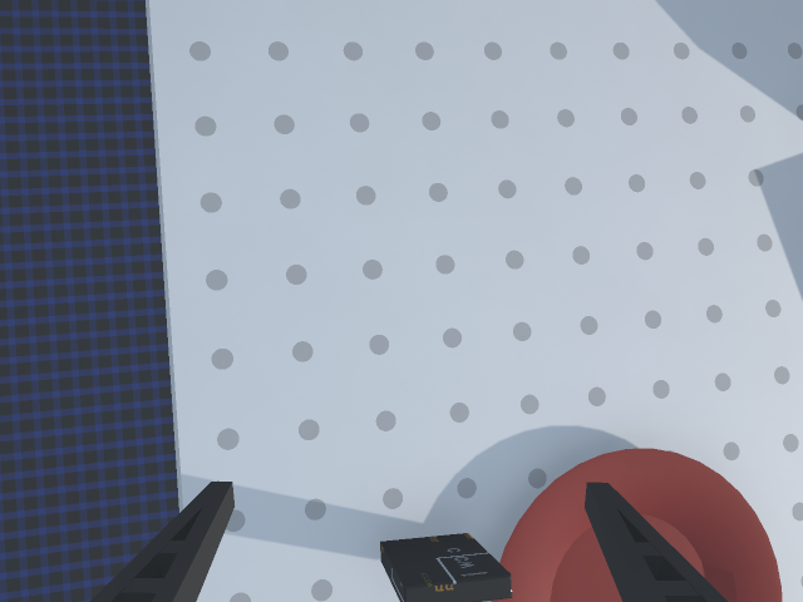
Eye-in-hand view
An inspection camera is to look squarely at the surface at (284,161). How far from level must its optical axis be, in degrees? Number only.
90

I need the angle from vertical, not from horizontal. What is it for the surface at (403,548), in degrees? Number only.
0

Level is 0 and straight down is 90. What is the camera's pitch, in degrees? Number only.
78

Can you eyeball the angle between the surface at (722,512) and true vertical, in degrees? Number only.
78

